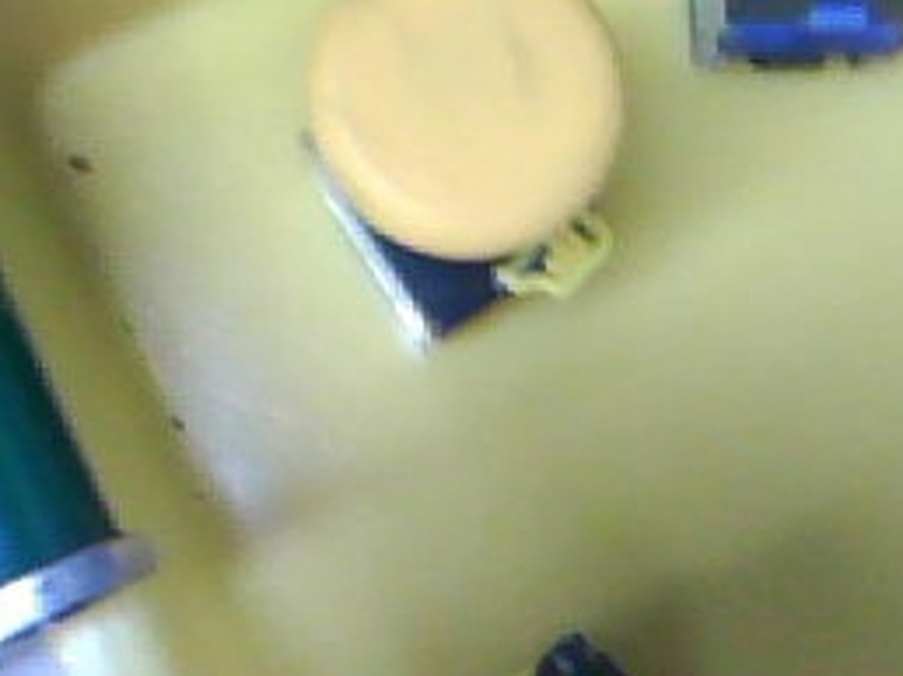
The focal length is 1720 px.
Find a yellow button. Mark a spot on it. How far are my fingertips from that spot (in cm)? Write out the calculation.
Where the fingertips would meet: pixel (389, 597), depth ≈ 11.7 cm
Yellow button: pixel (463, 68), depth ≈ 20.1 cm
Forward = object depth - fingertip depth = 20.1 - 11.7 = 8.4 cm
Right of the fingertips ≈ 1.1 cm
Down from the fingertips ≈ -3.8 cm
Total distance = sqrt(forward^2 + right^2 + down^2) = sqrt(8.4^2 + 1.1^2 + (-3.8)^2) = 9.3 cm
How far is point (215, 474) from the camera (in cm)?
26.7
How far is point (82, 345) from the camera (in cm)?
25.7
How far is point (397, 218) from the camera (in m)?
0.200
